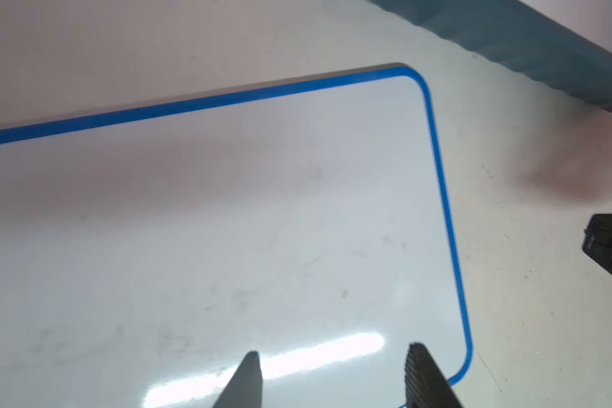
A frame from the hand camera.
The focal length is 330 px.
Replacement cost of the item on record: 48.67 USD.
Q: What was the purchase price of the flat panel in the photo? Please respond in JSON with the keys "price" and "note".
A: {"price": null, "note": "The purchase price cannot be determined from the photo."}
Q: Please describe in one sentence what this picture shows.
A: The picture shows a white, glossy board with a blue border and rounded corners on a pale surface, with dark gripper tips visible at the lower edge.
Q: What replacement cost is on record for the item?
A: 48.67 USD
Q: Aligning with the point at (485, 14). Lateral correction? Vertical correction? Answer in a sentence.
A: Shift it 89 mm right and 86 mm up.
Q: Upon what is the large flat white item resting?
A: On a pale surface.
